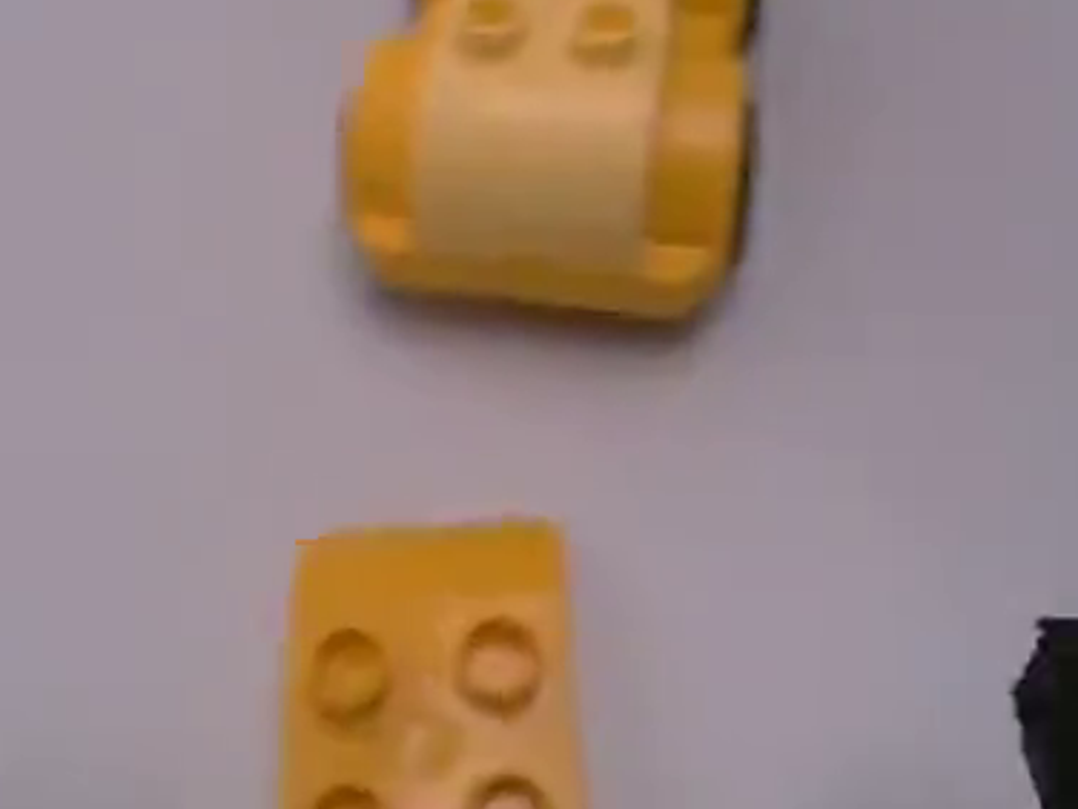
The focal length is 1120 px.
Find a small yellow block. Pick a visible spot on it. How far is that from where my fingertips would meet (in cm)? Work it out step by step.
Where the fingertips would meet: pixel (486, 687), depth ≈ 9.5 cm
Small yellow block: pixel (431, 744), depth ≈ 11.7 cm
Ahead = object depth - fingertip depth = 11.7 - 9.5 = 2.2 cm
Right of the fingertips ≈ -0.6 cm
Down from the fingertips ≈ 1.4 cm
Total distance = √(ahead² + right² + down²) = √(2.2² + (-0.6)² + 1.4²) = 2.7 cm
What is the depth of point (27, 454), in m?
0.163
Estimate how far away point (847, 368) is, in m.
0.165
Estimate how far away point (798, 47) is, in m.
0.206
